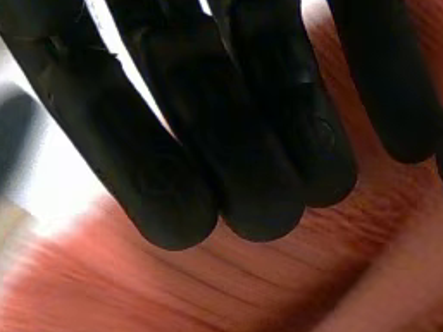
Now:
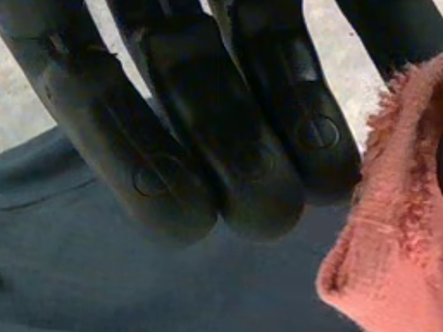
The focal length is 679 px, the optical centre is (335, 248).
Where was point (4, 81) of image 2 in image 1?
out of view
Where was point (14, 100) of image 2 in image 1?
out of view
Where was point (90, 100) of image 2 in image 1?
on the gripper
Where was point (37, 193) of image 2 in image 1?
out of view
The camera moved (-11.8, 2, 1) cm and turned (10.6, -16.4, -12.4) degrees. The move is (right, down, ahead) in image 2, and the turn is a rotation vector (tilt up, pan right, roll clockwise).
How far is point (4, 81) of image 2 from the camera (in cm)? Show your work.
Same point in image 1: out of view, so can't triangulate
Estimated depth: about 53.3 cm
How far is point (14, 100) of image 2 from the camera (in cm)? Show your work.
Same point in image 1: out of view, so can't triangulate
Estimated depth: about 54.2 cm
